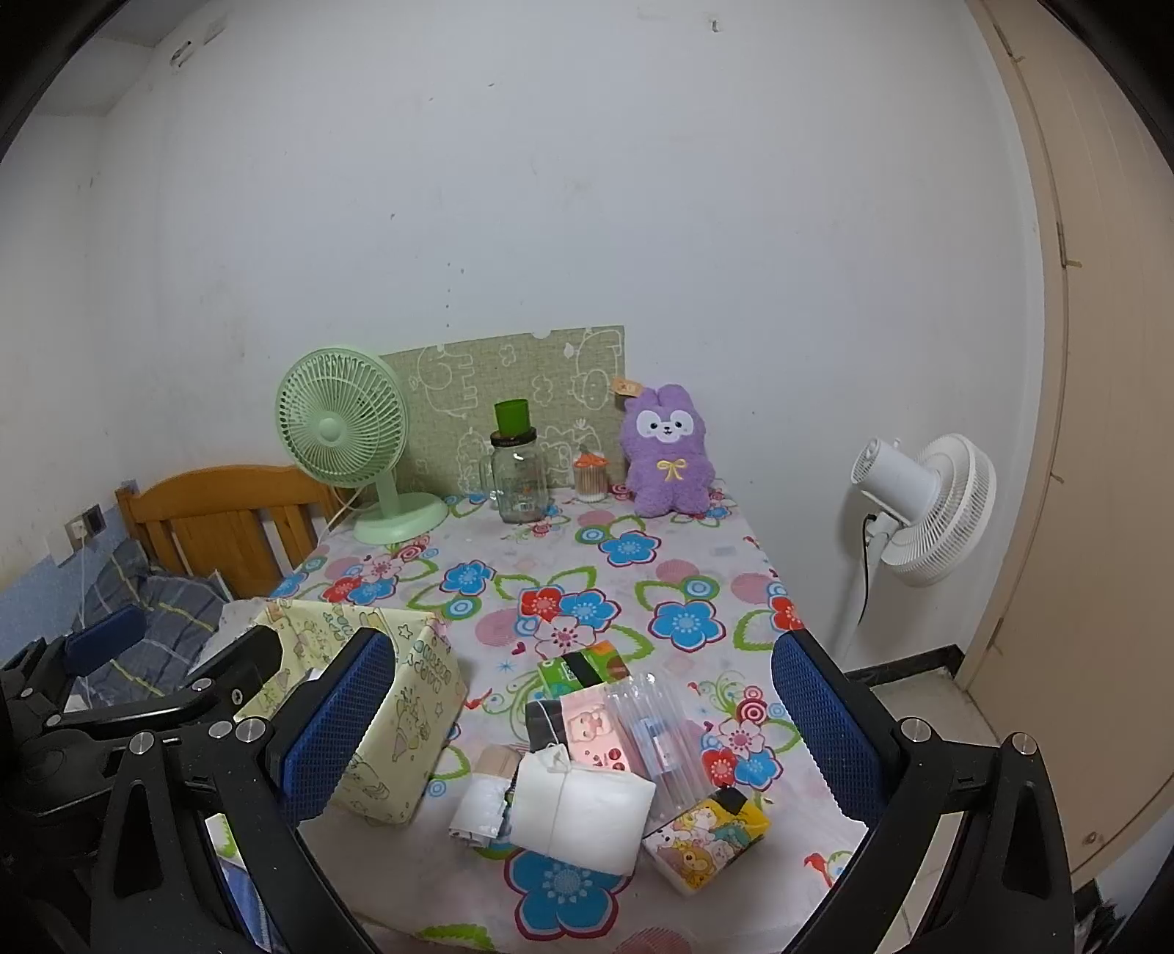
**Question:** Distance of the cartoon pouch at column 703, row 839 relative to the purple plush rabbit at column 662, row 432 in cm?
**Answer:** 56.9

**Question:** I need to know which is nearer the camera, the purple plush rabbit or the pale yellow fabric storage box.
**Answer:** pale yellow fabric storage box

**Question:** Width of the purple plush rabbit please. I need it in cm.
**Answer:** 12.2

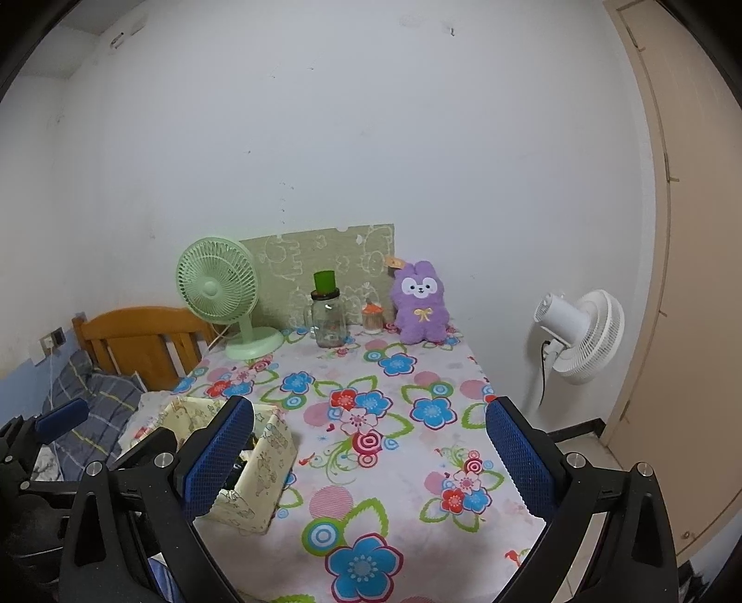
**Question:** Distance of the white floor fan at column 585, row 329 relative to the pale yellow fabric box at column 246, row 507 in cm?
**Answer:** 84.1

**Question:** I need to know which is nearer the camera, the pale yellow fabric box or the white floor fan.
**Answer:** pale yellow fabric box

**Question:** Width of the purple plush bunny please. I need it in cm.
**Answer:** 11.9

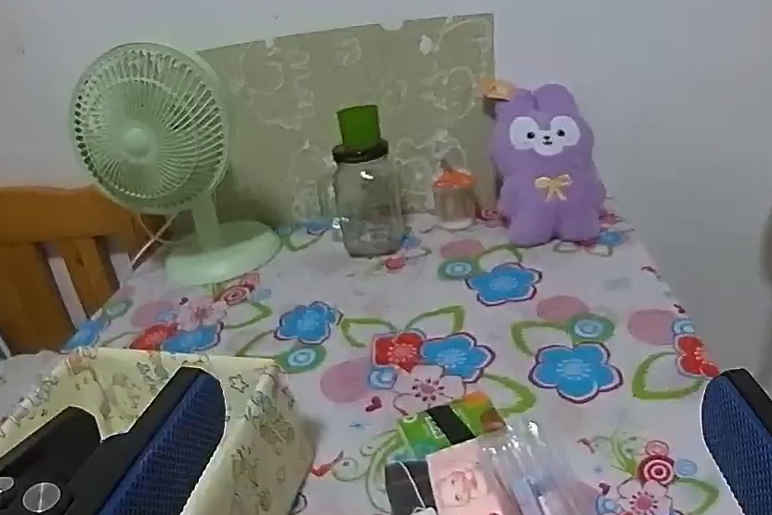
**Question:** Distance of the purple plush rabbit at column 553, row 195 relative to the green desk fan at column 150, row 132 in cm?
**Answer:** 48.6

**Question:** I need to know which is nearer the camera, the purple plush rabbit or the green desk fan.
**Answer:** green desk fan

